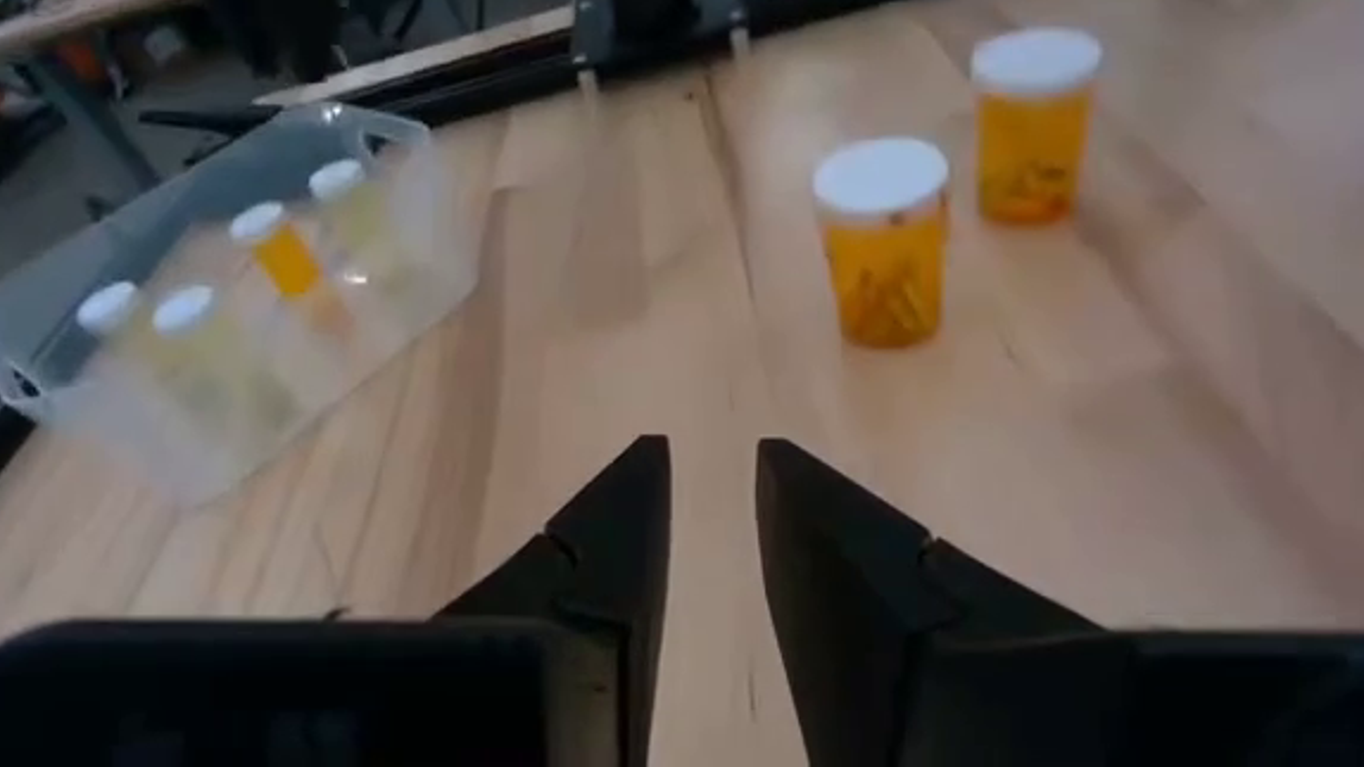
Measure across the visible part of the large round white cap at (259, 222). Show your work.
Physical span ~ 2.7 cm
Edges: (230, 237), (284, 210)
Apparent span = sqrt((284 - 230)**2 + (237 - 210)**2) = 60 px
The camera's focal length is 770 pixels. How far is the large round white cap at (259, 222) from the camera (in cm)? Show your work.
Depth = focal length * physical span / apparent span = 770 * 2.7 / 60 = 34.6 cm
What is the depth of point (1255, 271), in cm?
27.6
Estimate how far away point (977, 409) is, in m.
0.265
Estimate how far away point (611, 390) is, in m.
0.319
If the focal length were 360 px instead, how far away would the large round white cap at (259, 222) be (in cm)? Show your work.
Depth = focal length * physical span / apparent span = 360 * 2.7 / 60 = 16.2 cm
